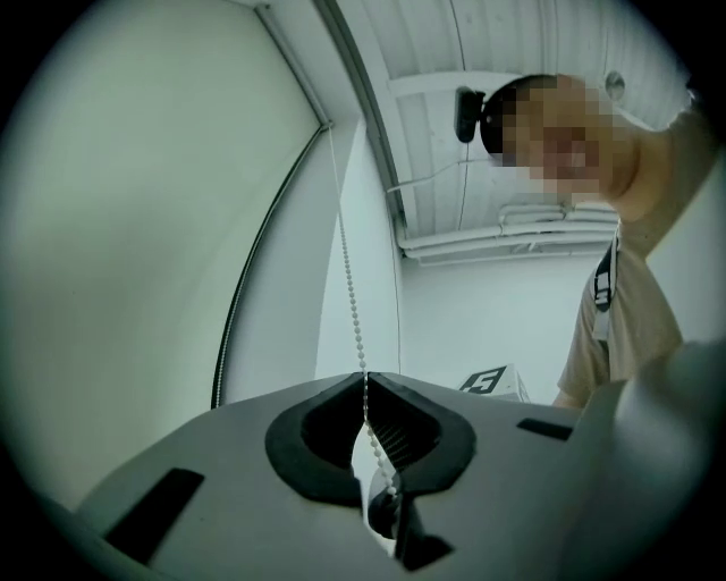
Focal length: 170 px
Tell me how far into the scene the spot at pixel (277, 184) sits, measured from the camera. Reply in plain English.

The spot at pixel (277, 184) appears at a camera distance of 44.1cm.

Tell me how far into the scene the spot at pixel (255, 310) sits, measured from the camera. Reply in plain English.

The spot at pixel (255, 310) appears at a camera distance of 29.4cm.

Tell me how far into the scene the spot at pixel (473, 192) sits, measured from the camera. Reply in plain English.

The spot at pixel (473, 192) appears at a camera distance of 137.9cm.

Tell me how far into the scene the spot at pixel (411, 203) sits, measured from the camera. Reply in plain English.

The spot at pixel (411, 203) appears at a camera distance of 138.1cm.

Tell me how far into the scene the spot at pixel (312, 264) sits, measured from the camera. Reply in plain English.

The spot at pixel (312, 264) appears at a camera distance of 28.9cm.

